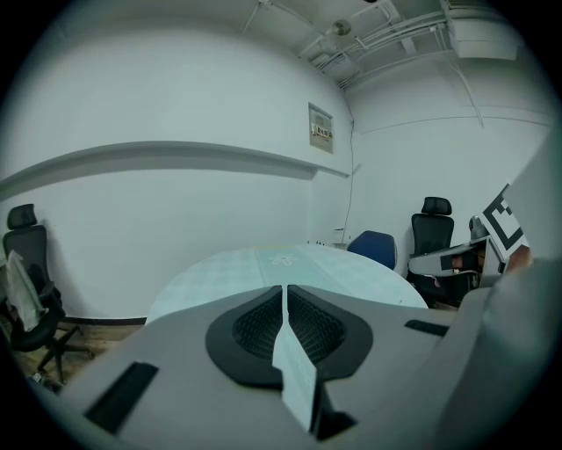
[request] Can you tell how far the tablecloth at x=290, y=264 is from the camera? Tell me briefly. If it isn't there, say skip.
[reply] About 2.0 ft from the camera.
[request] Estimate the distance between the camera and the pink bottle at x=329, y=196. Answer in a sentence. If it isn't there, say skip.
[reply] skip
